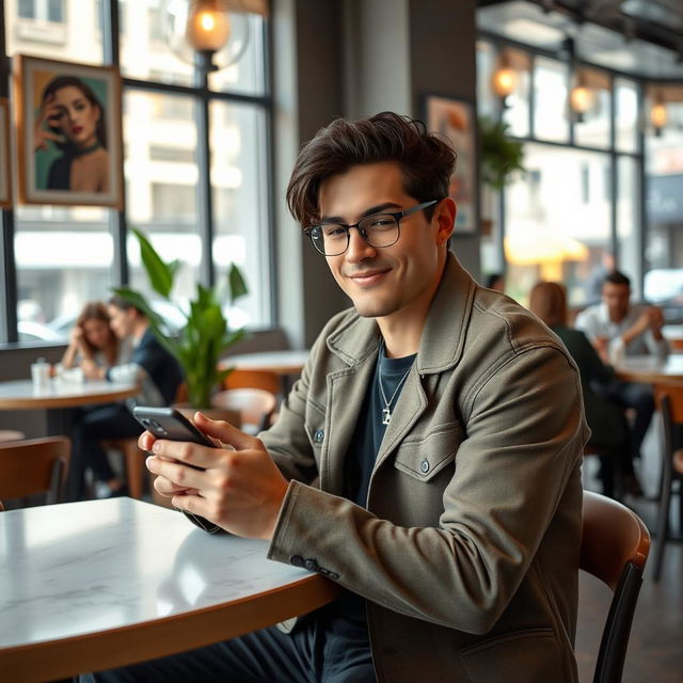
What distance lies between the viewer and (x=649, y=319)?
16.6 ft

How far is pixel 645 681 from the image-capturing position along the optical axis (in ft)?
8.70

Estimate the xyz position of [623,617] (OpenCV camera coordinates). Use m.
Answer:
(0.41, 0.40, 1.28)

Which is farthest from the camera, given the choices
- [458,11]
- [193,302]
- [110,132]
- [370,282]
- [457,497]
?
[458,11]

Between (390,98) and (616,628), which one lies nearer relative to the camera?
(616,628)

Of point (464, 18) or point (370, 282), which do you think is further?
point (464, 18)

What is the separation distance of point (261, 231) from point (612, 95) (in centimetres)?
567

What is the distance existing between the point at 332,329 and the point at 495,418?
1.83 ft

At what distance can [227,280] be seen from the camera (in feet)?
14.6

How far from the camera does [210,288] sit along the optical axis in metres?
6.21

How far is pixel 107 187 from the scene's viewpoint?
18.4 feet

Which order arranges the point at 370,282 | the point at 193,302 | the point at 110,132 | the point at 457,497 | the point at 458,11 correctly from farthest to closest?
the point at 458,11 → the point at 110,132 → the point at 193,302 → the point at 370,282 → the point at 457,497

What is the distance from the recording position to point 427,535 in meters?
1.19

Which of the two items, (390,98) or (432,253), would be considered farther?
(390,98)

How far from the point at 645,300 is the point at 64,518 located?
34.3 ft

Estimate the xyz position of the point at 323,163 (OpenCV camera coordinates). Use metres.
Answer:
(-0.03, -0.29, 1.45)

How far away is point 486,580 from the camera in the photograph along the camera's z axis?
1164mm

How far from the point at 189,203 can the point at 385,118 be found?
496cm

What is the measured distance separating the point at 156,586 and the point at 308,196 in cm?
69

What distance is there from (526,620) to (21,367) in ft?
14.6

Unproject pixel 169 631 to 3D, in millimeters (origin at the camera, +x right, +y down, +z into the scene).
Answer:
(-200, 337, 1026)

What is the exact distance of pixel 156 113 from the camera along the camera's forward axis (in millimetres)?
6035

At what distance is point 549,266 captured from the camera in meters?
9.59
